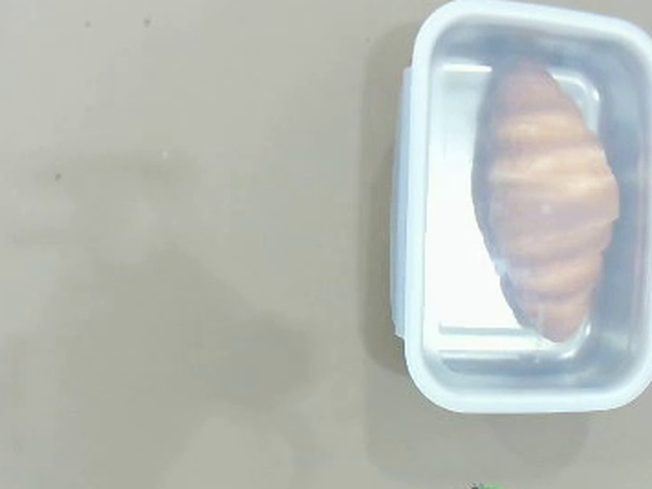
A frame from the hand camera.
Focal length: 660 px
Report the depth value at the surface at <499, 471>. [millimeters] Answer in JSON.
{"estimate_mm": 364}
Let me know the depth of the surface at <92, 83>. [millimeters] Answer in JSON.
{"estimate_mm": 342}
Along the viewing direction, how far away is the surface at <119, 281>? [millimeters] Answer in JSON.
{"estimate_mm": 348}
At what distance from the camera does the surface at <70, 41> appear? [millimeters] Answer in JSON.
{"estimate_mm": 340}
What depth does the camera see the surface at <497, 156> at? [millimeters] Answer in JSON.
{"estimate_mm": 352}
Can you estimate how far the surface at <354, 365> is from the surface at <92, 83>? [millimeters] Answer in JSON.
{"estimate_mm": 211}
In the actual world, the surface at <499, 471> is how far from the surface at <555, 90>? [millimeters] Answer in JSON.
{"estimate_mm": 221}
Measure the straight-line distance from the surface at <70, 41> to the surface at <119, 281>. [millimeters] Answer in JSON.
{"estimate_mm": 137}
